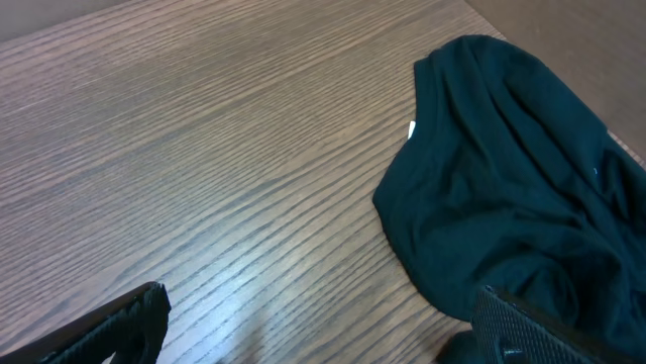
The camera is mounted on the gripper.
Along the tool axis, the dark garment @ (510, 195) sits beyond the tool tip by 17 centimeters.
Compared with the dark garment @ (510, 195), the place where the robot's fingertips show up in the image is lower.
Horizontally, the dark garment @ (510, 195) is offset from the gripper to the right.
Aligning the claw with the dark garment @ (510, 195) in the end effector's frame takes 16 centimeters to the right and 5 centimeters down.
